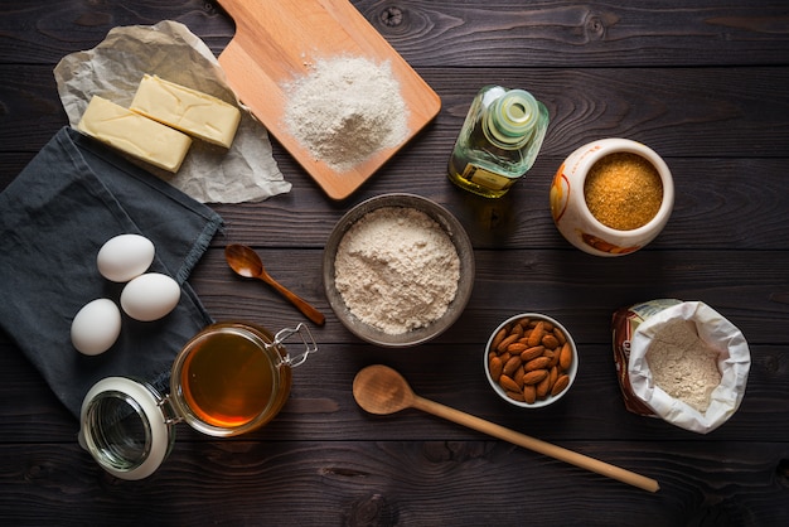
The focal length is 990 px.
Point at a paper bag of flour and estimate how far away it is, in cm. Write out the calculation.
Pixel: (679, 362)
Endpoints: (614, 315), (739, 405)
Size in pixels = √((739 − 614)² + (405 − 315)²) = 154 px
Real size ≈ 14.4 cm
Depth = focal length × real size ÷ size in pixels = 990 × 14.4 ÷ 154 = 92.6 cm
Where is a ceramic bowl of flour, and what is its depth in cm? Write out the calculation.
Pixel: (398, 270)
Endpoints: (376, 343), (420, 197)
Size in pixels = √((420 − 376)² + (343 − 197)²) = 152 px
Real size ≈ 14.4 cm
Depth = focal length × real size ÷ size in pixels = 990 × 14.4 ÷ 152 = 93.8 cm
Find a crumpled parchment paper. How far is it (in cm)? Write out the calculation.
Pixel: (188, 71)
Endpoints: (100, 43), (286, 192)
Size in pixels = √((286 − 100)² + (192 − 43)²) = 238 px
Real size ≈ 23.5 cm
Depth = focal length × real size ÷ size in pixels = 990 × 23.5 ÷ 238 = 97.8 cm
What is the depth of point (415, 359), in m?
0.979
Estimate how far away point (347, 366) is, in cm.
97.7
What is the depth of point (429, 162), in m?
0.990
